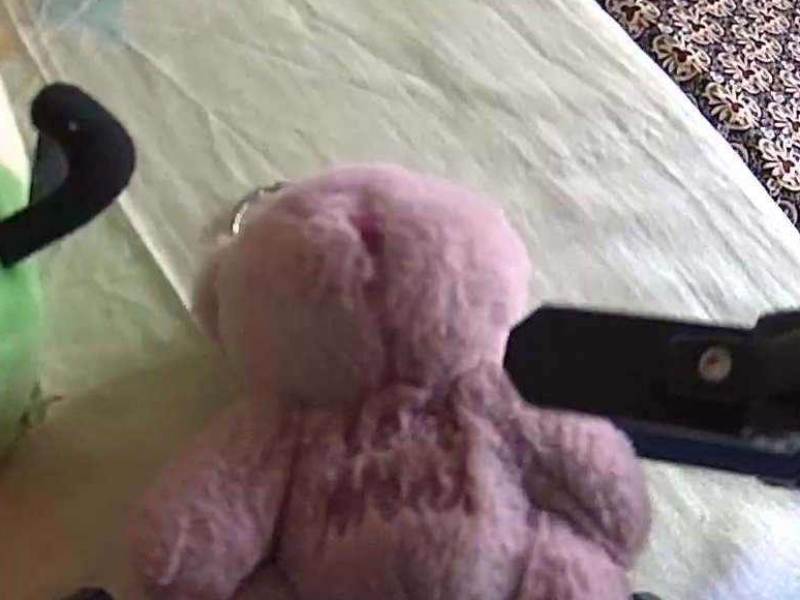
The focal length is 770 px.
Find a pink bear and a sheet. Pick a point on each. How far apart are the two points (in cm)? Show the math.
Pink bear: pixel (394, 447), depth ≈ 13.1 cm
Sheet: pixel (352, 32), depth ≈ 23.5 cm
Gap across the image ≈ 13.2 cm
Depth gap = 23.5 - 13.1 = 10.4 cm
Total distance = sqrt(gap across the image^2 + depth gap^2) = sqrt(13.2^2 + 10.4^2) = 16.8 cm
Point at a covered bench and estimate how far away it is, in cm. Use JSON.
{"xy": [797, 32], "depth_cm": 48.6}
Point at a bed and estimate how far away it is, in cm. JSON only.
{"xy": [405, 55], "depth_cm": 23.3}
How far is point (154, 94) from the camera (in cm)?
21.6
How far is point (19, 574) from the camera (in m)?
0.156
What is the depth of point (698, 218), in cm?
21.8
